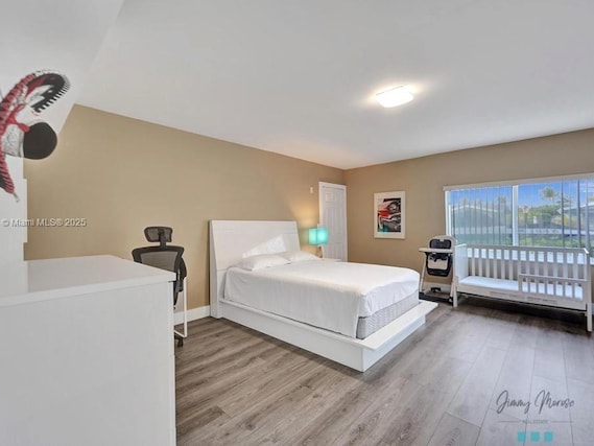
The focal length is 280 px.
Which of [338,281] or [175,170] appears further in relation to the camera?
[175,170]

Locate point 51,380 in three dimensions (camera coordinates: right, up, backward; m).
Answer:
(-0.74, -0.47, -0.82)

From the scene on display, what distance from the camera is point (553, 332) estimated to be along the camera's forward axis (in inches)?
127

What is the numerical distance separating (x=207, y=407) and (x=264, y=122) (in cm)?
290

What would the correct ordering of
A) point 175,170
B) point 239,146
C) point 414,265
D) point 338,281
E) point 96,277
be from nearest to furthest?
point 96,277
point 338,281
point 175,170
point 239,146
point 414,265

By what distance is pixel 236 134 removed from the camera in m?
3.81

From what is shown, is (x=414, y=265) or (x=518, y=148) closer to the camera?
(x=518, y=148)

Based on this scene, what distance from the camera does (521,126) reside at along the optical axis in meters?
3.77

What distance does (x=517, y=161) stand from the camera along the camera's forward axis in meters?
4.41

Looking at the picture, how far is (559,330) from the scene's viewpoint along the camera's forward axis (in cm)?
330

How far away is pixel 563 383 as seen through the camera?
225cm

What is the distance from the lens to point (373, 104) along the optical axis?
2999mm

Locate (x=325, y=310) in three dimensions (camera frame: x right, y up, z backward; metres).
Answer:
(0.26, -0.82, -2.67)

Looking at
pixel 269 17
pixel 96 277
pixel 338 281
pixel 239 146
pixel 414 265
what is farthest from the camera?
pixel 414 265

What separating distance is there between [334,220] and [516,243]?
3.02 metres

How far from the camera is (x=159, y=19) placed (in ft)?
5.46

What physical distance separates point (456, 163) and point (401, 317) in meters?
3.17

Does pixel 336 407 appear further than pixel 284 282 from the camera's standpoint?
No

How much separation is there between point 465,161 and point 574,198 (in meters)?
1.46

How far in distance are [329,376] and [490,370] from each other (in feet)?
4.44

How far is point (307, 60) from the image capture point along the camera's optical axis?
2.14 metres

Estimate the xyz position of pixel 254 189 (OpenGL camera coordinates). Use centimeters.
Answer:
(-69, 53, -448)

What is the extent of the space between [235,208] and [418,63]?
2892 millimetres
